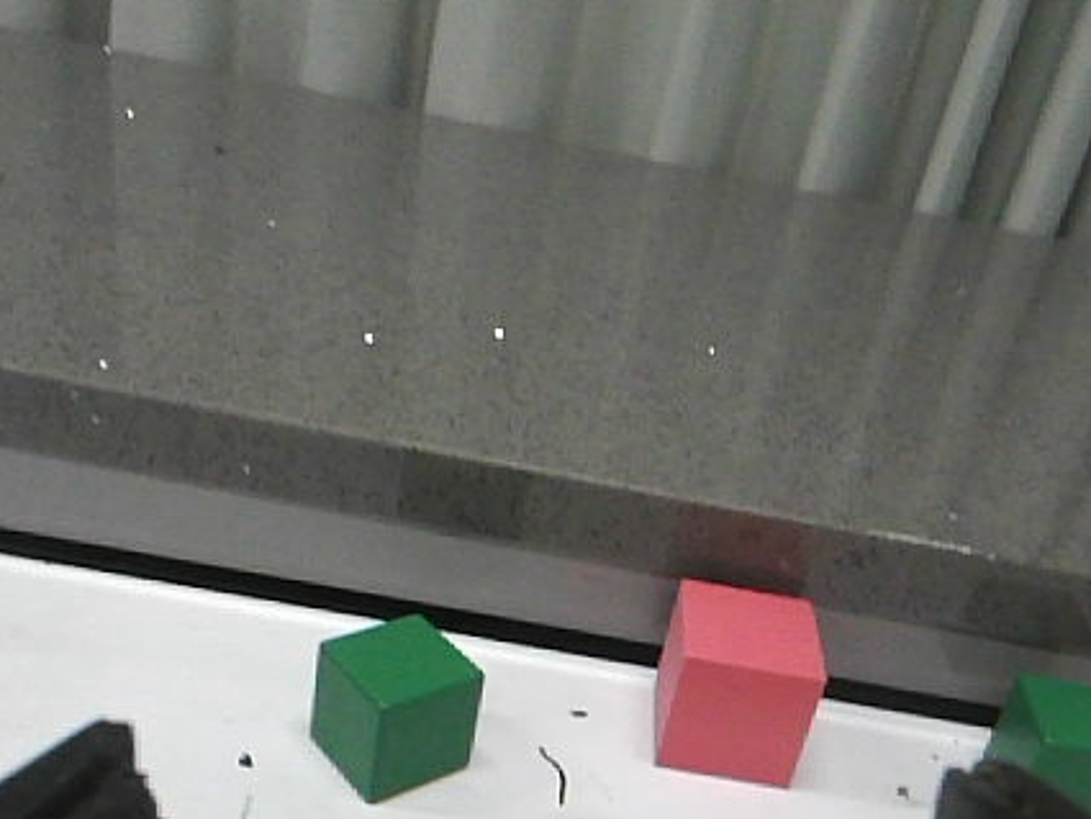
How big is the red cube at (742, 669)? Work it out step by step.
True size ≈ 8.0 cm
Edge pixels: (725, 773), (756, 591)
Apparent size = √((756 - 725)² + (773 - 591)²) = 185 px
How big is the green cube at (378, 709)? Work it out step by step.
True size ≈ 7.4 cm
Edge pixels: (314, 735), (479, 671)
Apparent size = √((479 - 314)² + (735 - 671)²) = 177 px
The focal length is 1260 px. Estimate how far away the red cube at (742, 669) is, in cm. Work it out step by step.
Depth = focal length × true size / apparent size = 1260 × 8.0 / 185 = 54.5 cm
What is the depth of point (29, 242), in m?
0.671
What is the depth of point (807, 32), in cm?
109.3
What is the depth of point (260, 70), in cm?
112.2
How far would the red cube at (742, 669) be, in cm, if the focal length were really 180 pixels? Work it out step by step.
Depth = focal length × true size / apparent size = 180 × 8.0 / 185 = 7.8 cm
